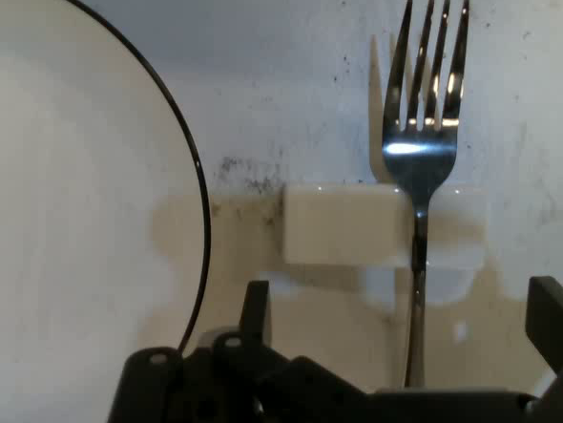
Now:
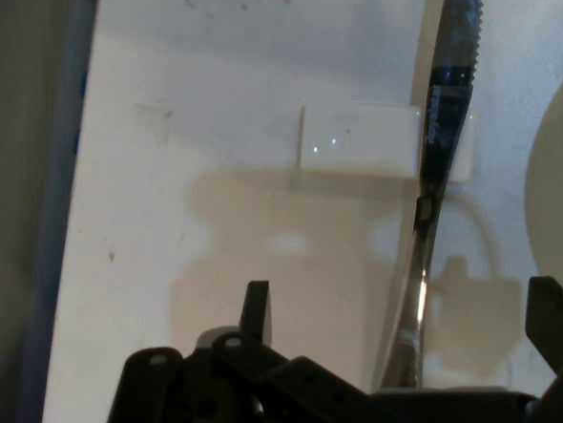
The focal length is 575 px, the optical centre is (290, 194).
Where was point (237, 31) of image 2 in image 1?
out of view
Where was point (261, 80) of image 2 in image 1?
out of view
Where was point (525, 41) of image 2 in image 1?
out of view
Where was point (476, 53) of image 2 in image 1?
out of view
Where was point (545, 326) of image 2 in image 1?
on the gripper
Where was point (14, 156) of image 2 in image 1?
out of view
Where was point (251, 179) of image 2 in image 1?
out of view
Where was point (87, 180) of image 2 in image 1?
out of view
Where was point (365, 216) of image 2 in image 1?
out of view
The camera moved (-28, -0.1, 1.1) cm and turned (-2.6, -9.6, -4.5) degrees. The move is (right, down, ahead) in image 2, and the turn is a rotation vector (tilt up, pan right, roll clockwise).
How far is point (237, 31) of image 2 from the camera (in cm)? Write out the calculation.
Same point in image 1: out of view, so can't triangulate
Depth ≈ 27.7 cm
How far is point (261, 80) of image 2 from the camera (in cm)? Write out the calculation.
Same point in image 1: out of view, so can't triangulate
Depth ≈ 27.6 cm
